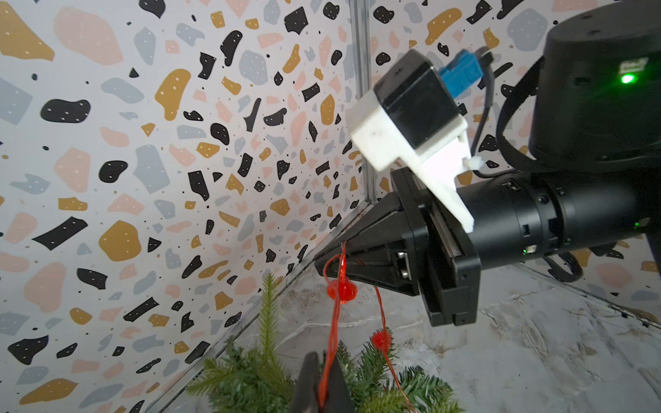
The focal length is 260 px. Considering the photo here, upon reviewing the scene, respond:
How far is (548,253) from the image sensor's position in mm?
163

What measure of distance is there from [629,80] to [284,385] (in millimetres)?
255

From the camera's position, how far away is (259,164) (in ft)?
1.821

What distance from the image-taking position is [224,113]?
1.533 feet

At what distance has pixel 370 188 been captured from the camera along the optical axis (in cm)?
87.5

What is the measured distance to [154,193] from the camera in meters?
0.422

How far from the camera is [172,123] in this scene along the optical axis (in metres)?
0.412

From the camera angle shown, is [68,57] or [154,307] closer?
[68,57]

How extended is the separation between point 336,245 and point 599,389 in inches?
23.04

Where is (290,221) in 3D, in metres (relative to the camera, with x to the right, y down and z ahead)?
(-0.107, 0.039, 0.679)

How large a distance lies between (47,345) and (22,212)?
20.5cm

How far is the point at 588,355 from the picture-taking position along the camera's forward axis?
1.563 feet

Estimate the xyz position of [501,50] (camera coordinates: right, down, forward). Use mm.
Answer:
(311, -266, 493)

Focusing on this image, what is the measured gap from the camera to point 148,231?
43.2 centimetres

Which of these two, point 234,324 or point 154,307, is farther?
point 234,324

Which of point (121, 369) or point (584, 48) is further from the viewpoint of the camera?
point (121, 369)

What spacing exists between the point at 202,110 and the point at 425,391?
0.491m
